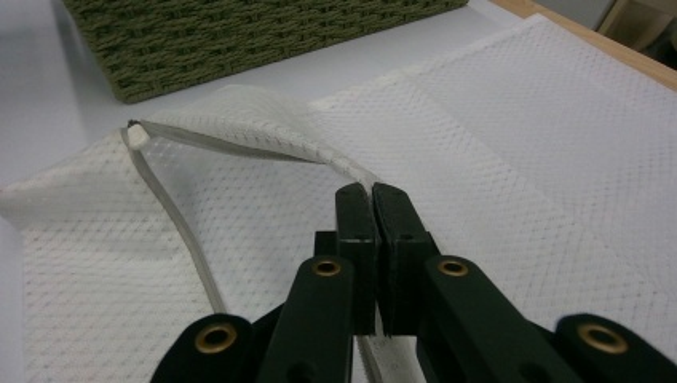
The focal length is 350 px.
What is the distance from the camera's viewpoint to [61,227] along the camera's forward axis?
0.193 meters

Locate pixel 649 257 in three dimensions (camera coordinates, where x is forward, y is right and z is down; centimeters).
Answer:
(19.9, 18.0, 3.8)

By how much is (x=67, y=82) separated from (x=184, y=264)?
8.57 inches

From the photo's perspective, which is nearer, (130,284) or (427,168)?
(130,284)

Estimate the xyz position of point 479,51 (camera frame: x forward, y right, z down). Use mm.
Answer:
(331, 136, -134)

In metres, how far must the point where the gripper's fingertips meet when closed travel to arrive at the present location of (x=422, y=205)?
0.116

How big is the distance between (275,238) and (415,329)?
129 millimetres

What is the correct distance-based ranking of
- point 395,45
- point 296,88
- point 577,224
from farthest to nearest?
point 395,45 → point 296,88 → point 577,224

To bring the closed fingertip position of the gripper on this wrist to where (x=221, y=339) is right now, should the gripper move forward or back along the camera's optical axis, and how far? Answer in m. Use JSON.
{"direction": "back", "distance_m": 0.055}

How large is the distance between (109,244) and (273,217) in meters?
0.092

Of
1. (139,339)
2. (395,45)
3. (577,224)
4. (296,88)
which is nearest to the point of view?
(139,339)

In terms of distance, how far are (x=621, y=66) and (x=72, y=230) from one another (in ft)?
1.453

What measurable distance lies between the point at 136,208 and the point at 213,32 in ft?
0.505

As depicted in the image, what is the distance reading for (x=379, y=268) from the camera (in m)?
0.085

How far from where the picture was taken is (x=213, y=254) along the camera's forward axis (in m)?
0.193

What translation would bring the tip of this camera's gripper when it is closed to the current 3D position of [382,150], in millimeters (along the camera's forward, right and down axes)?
(136, 23, -35)

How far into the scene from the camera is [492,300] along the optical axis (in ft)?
0.198

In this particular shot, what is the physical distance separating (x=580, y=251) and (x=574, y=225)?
0.058 feet

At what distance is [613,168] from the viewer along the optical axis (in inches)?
9.52

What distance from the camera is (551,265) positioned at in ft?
0.639

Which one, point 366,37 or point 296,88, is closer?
point 296,88

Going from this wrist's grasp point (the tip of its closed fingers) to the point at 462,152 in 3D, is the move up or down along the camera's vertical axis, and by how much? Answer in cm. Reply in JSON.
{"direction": "up", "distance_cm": 3.4}

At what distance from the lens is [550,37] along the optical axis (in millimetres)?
338

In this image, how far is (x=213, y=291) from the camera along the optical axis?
18.1 centimetres

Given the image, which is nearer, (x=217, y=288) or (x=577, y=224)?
(x=217, y=288)

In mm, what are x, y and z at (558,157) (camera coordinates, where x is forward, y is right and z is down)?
(247, 158, -24)

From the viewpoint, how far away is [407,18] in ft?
1.177
